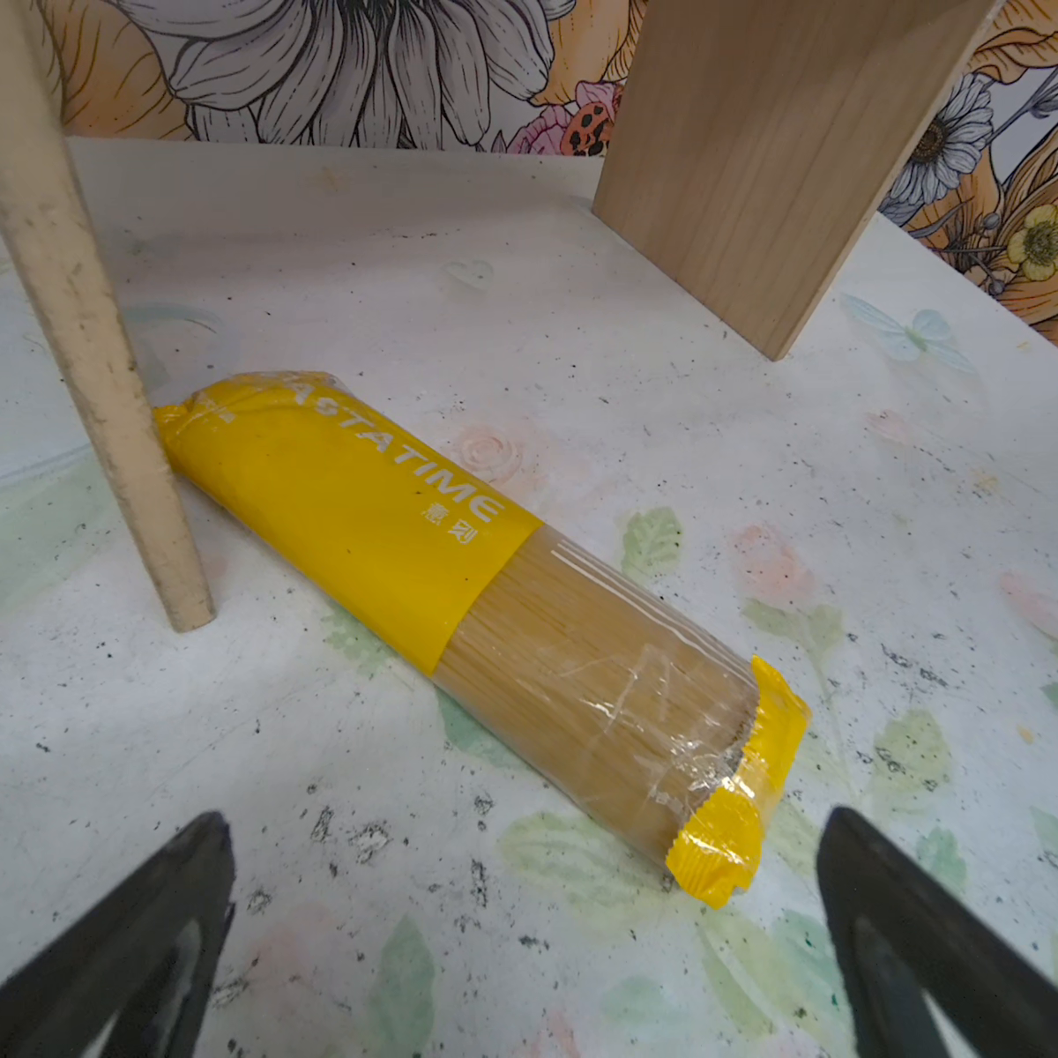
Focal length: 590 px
Query: Can you tell whether the yellow-ended pack seen at x=665, y=729 is broader than 20 centimetres? Yes or no?
Result: No
Query: how long the yellow-ended pack seen at x=665, y=729 in real life
Result: I'd say 25.7 centimetres.
Query: Find the depth of the yellow-ended pack seen at x=665, y=729.
Result: Roughly 19.7 centimetres.
